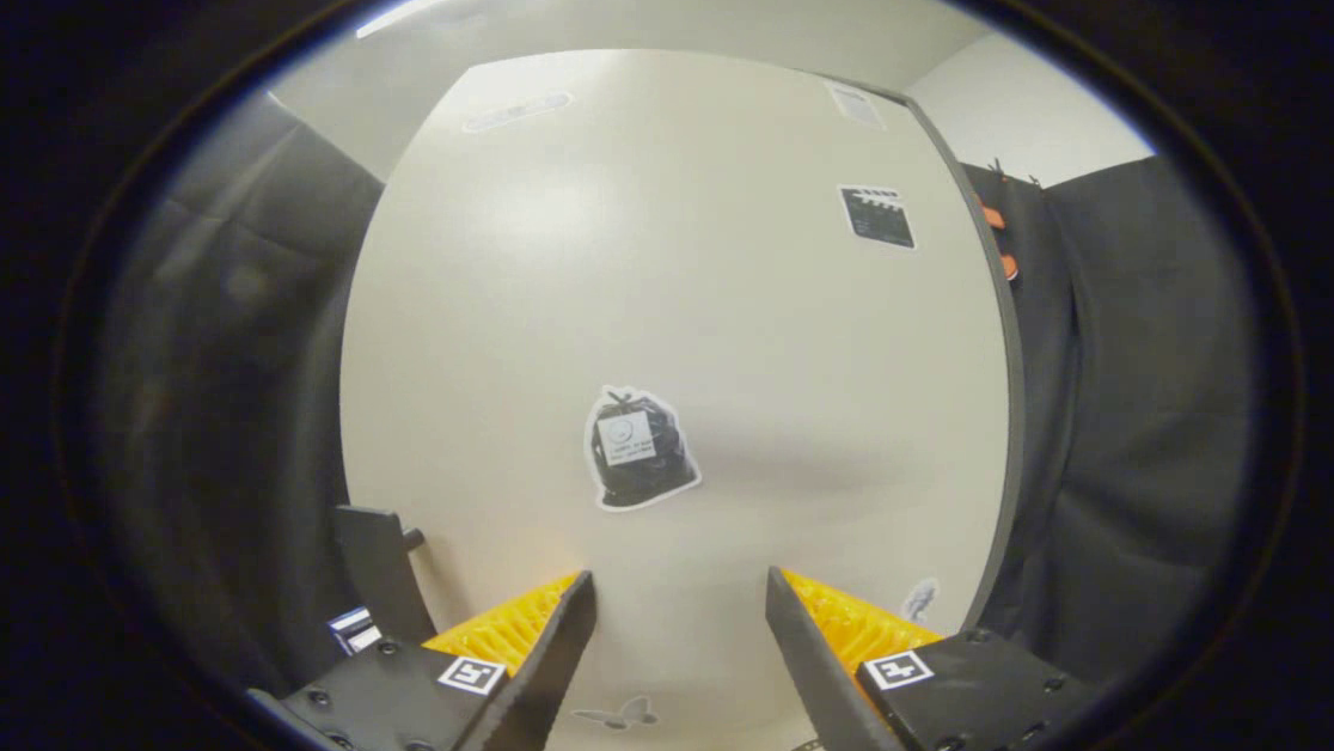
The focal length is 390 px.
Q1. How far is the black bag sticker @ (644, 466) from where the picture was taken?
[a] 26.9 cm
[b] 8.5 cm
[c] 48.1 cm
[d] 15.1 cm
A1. d

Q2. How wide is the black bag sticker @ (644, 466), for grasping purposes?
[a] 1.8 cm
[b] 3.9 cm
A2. b

